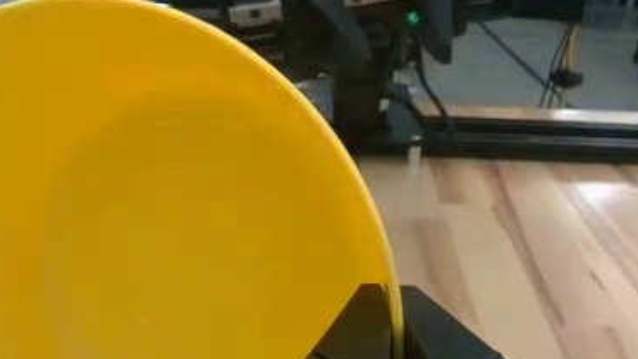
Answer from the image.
- depth of the spot at pixel (x=107, y=253)
Measure in inches. Round it. Answer in a sentence.
- In this image, the depth of the spot at pixel (x=107, y=253) is roughly 6 inches.
- Could you estimate how far the spot at pixel (x=110, y=184) is from the camera? Measure in inches. Round it. Answer in a sentence.
- In this image, the depth of the spot at pixel (x=110, y=184) is roughly 6 inches.
- The spot at pixel (x=368, y=217) vs the spot at pixel (x=602, y=93): is the first one farther from the camera?
- No
- So is the spot at pixel (x=214, y=167) further from the camera than 3 inches, would you say?
- Yes
- What's the distance from my viewpoint to the spot at pixel (x=64, y=133)? Measure in inches. Round it. Answer in a sentence.
- The distance from the camera to the spot at pixel (x=64, y=133) is 6 inches.
- Is the spot at pixel (x=122, y=275) less than 4 inches from the camera?
- No
